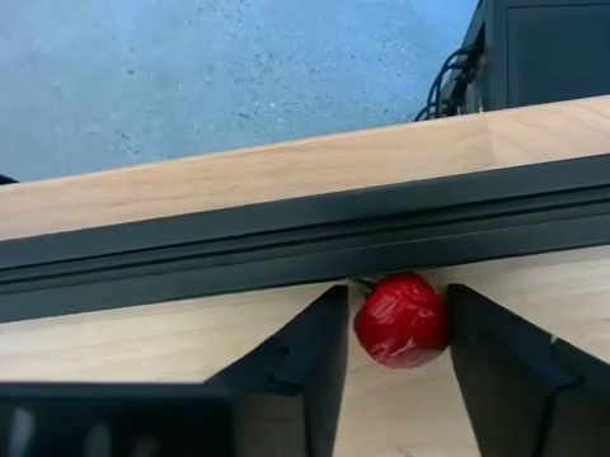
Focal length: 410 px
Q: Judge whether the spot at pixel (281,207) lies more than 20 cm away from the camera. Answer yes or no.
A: no
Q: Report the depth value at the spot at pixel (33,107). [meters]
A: 0.862 m
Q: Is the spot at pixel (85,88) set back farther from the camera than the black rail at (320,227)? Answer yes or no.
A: yes
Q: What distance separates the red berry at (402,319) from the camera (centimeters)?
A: 8.8 cm
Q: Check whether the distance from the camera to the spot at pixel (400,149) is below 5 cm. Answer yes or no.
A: no
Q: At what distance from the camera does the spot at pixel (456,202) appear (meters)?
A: 0.087 m
